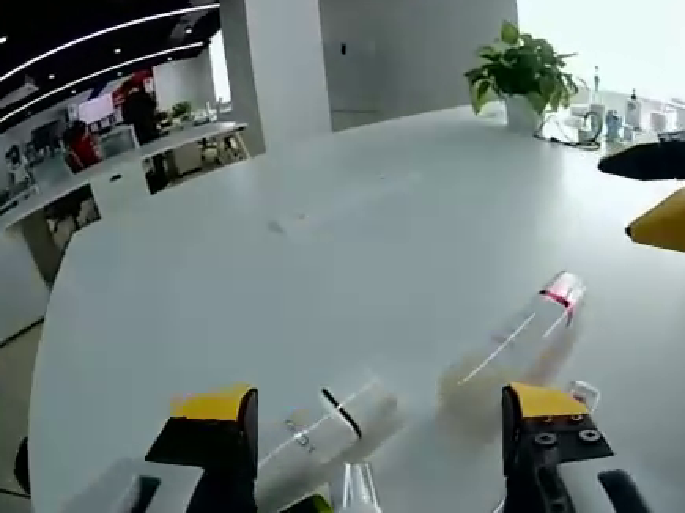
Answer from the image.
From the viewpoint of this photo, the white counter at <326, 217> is 53 centimetres away.
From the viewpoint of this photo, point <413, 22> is 229 centimetres away.
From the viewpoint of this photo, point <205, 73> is 462 centimetres away.
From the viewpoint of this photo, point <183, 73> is 444 centimetres away.
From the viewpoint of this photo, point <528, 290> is 30 centimetres away.
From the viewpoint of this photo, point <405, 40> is 243 centimetres away.
